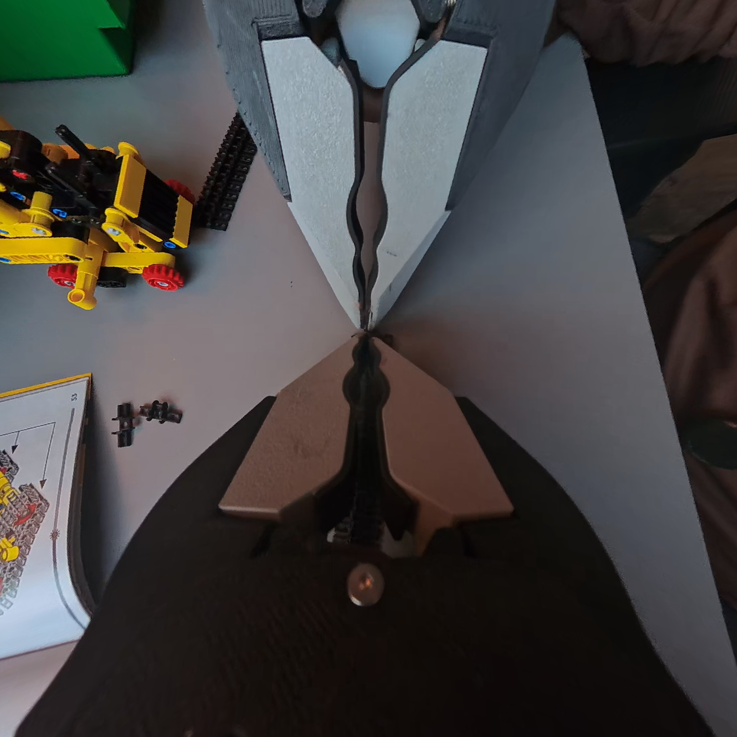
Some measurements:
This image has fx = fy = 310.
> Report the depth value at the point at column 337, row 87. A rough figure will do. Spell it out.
nine centimetres
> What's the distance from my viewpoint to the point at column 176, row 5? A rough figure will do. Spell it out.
twenty-one centimetres
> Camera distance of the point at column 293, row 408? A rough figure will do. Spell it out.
nine centimetres
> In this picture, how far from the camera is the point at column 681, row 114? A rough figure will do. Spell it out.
twenty-three centimetres
